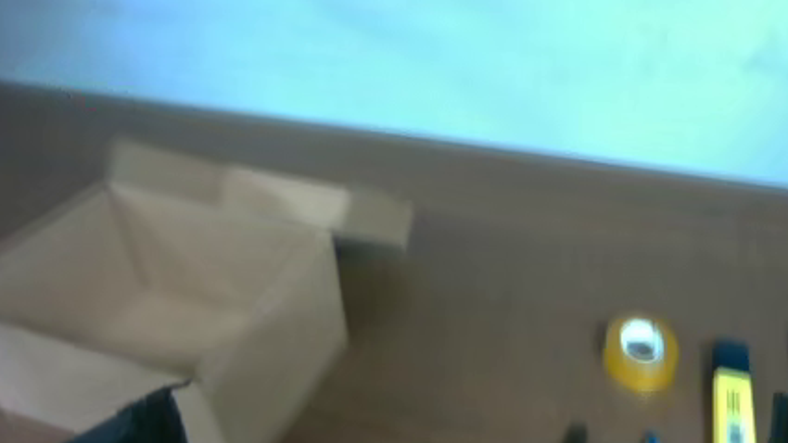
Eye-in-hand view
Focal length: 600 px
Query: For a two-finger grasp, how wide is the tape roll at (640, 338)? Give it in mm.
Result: 52 mm
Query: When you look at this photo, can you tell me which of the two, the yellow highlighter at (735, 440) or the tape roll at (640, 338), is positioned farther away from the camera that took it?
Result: The tape roll
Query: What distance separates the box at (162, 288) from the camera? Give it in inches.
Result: 19.8 in
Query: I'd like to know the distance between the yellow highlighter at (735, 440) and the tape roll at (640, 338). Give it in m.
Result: 0.097 m
